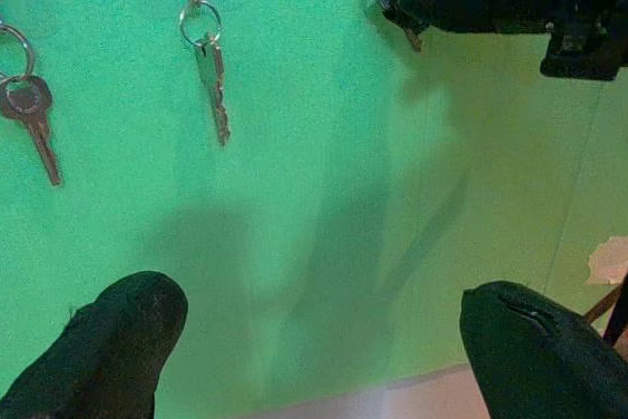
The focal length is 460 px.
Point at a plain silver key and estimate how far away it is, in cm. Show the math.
Pixel: (209, 58)
Opposite edges: (204, 36), (228, 137)
Size in pixels = √((228 - 204)² + (137 - 36)²) = 104 px
True size ≈ 4.8 cm
Depth = focal length · true size / size in pixels = 460 · 4.8 / 104 = 21.2 cm
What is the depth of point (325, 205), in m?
0.28
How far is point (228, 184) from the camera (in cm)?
25.3
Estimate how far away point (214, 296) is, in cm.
28.9
